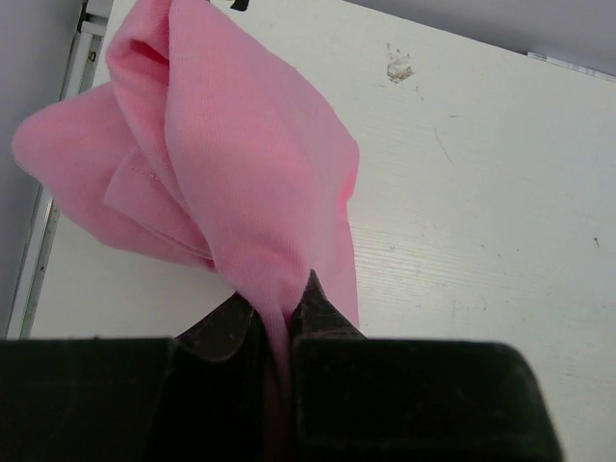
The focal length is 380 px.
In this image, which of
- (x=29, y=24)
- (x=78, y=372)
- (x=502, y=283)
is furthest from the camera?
(x=502, y=283)

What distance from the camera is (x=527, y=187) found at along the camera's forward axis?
375 mm

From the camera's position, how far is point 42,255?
324mm

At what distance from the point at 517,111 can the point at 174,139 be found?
0.377m

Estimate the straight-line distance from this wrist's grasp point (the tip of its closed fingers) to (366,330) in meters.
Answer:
0.222

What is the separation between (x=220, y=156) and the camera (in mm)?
117

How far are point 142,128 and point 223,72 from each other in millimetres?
33

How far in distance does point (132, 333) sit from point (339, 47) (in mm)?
318

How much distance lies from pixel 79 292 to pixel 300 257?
0.900 ft

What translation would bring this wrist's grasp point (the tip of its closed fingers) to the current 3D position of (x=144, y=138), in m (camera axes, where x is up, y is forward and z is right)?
(0.049, -0.022, -0.047)

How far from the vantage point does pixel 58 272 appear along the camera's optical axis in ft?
1.030

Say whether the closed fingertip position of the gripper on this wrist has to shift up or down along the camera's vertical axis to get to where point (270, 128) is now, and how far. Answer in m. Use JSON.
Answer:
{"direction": "up", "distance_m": 0.054}

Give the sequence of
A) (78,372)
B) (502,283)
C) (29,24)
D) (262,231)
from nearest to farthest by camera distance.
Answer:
(78,372), (262,231), (29,24), (502,283)

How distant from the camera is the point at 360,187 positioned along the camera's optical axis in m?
0.352

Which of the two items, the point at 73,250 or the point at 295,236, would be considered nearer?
the point at 295,236

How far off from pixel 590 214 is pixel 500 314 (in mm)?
143

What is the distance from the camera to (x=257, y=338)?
0.264ft

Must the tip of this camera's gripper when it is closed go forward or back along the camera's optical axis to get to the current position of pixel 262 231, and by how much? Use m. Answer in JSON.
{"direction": "back", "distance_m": 0.033}

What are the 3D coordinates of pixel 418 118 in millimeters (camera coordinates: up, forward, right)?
(111, 362, 113)

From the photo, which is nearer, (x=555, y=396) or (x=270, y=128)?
(x=270, y=128)

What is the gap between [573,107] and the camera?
15.10 inches

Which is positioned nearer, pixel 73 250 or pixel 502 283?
pixel 73 250

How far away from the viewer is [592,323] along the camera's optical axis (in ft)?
1.245

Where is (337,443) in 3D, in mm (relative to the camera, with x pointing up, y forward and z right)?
(-16, 29, 3)

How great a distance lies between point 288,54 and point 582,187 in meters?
0.325

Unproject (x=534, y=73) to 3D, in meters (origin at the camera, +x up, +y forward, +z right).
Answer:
(0.163, 0.379, 0.238)

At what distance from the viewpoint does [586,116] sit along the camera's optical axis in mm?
386
